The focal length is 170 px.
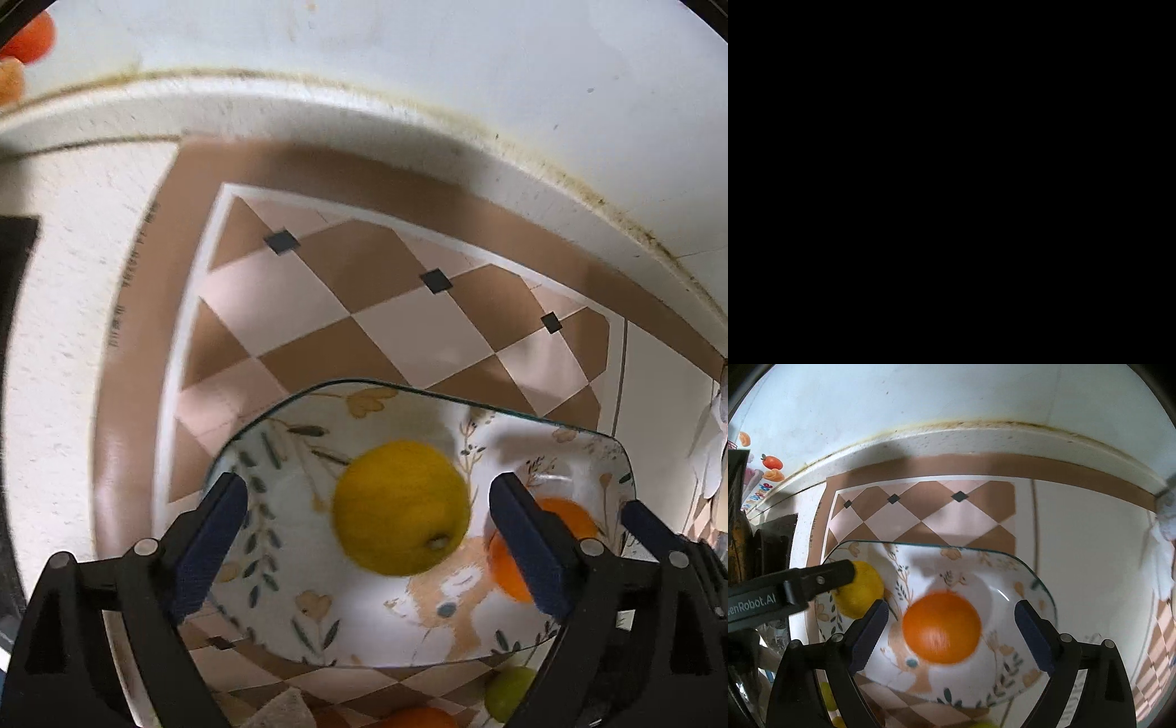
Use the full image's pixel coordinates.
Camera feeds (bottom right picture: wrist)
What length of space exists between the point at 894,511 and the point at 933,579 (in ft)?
0.32

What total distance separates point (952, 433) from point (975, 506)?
88mm

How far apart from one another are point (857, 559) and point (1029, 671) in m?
0.22

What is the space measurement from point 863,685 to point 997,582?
0.781ft

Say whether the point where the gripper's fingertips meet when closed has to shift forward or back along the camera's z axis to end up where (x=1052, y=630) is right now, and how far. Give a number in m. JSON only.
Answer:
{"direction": "back", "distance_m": 0.059}

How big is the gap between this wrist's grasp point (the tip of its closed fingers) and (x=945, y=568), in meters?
0.04

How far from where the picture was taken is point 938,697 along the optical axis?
131mm

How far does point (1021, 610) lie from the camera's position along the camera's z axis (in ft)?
0.31

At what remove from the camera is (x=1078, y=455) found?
0.475 feet

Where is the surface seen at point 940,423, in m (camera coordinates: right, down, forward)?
(-0.012, -0.148, 0.154)

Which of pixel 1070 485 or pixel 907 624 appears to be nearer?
pixel 907 624

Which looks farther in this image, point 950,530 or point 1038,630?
point 950,530

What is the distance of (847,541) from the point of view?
6.81 inches

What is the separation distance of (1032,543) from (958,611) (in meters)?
0.10

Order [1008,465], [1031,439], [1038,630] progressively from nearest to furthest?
[1038,630]
[1031,439]
[1008,465]

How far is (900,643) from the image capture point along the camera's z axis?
6.55 inches

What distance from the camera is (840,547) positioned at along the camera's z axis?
17.6 cm

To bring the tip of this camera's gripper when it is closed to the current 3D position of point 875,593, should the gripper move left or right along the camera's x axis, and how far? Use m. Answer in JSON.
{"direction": "left", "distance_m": 0.072}

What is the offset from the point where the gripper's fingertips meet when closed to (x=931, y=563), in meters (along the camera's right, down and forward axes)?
(-0.019, -0.027, 0.034)

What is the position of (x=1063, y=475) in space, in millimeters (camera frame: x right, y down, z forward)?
(139, -97, 164)

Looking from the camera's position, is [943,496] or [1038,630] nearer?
[1038,630]

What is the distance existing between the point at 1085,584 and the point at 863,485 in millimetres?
313

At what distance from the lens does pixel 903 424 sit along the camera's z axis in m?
0.16

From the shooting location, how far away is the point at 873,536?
19.9cm

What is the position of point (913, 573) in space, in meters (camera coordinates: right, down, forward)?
(-0.038, 0.020, 0.172)

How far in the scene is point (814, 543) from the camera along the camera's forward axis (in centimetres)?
22.3

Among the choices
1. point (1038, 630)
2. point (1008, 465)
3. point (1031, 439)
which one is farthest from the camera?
point (1008, 465)
